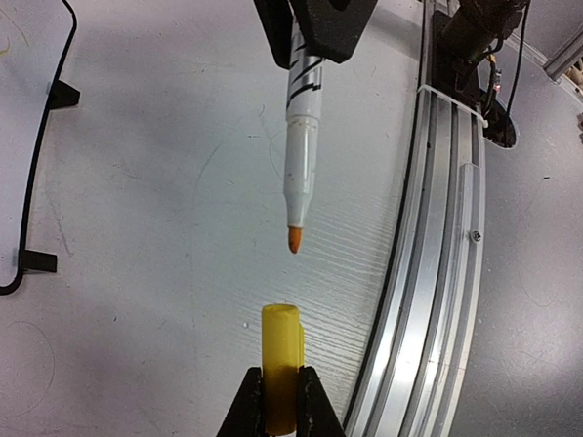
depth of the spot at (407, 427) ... 210 mm
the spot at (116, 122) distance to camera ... 256 mm
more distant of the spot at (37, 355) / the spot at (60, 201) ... the spot at (60, 201)
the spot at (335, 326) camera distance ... 239 mm
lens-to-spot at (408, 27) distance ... 410 mm
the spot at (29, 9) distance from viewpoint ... 191 mm
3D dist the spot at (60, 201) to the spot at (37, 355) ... 122 mm
